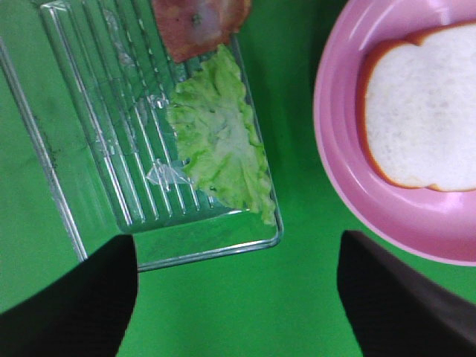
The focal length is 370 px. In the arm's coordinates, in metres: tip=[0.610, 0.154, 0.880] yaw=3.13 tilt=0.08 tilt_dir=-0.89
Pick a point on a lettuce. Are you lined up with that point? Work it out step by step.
Lettuce: pixel (210, 117)
Going straight down, the gripper lands at: (243, 147)
Offset right in the picture ≈ -0.023 m
Offset up in the picture ≈ 0.020 m
Picture right, in the arm's axes = (cos(yaw), sin(yaw)) = (cos(3.13), sin(3.13)) = (-1.000, 0.012)
Picture up, in the arm's axes = (-sin(yaw), cos(yaw)) = (-0.012, -1.000)
Move = offset right × picture right + offset up × picture up = -0.023 × (-1.000, 0.012) + 0.020 × (-0.012, -1.000) = (0.023, -0.020) m
New position = tip + move = (0.610, 0.154) + (0.023, -0.020) = (0.633, 0.134) m
Length of the move = √(0.023² + (-0.020)²) = 0.030 m
Lined up (within 0.02 m)? 0.030 ≥ 0.02, so no
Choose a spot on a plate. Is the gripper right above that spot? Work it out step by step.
Plate: pixel (427, 222)
Going straight down, the gripper lands at: (243, 147)
Offset right in the picture ≈ 0.127 m
Offset up in the picture ≈ -0.045 m
Picture right, in the arm's axes = (cos(yaw), sin(yaw)) = (cos(3.13), sin(3.13)) = (-1.000, 0.012)
Picture up, in the arm's axes = (-sin(yaw), cos(yaw)) = (-0.012, -1.000)
Move = offset right × picture right + offset up × picture up = 0.127 × (-1.000, 0.012) + (-0.045) × (-0.012, -1.000) = (-0.126, 0.047) m
New position = tip + move = (0.610, 0.154) + (-0.126, 0.047) = (0.484, 0.201) m
Length of the move = √((-0.126)² + 0.047²) = 0.134 m
Lined up (within 0.02 m)? 0.134 ≥ 0.02, so no
